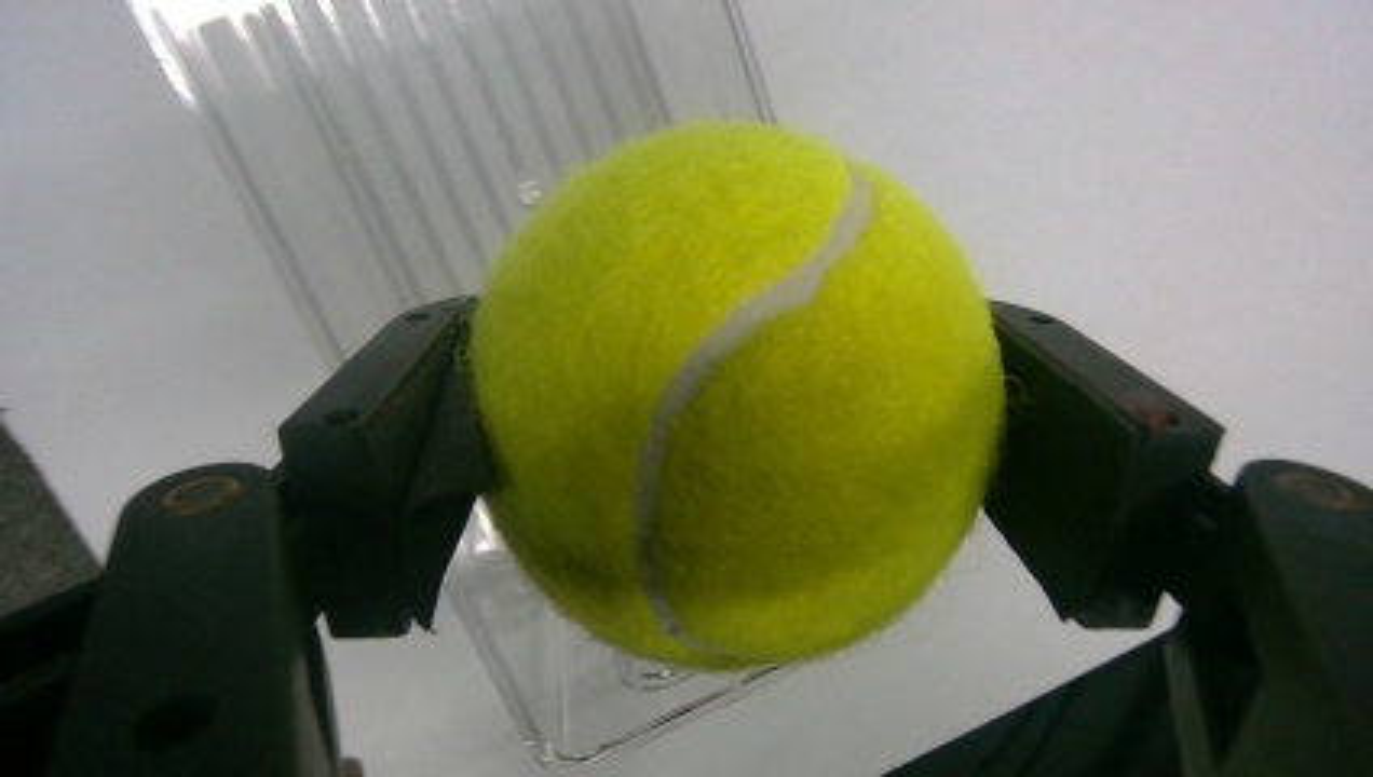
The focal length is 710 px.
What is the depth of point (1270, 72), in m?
0.248
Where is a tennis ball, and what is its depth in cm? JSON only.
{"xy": [730, 357], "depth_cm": 5.9}
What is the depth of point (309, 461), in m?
0.064
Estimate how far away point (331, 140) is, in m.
0.190
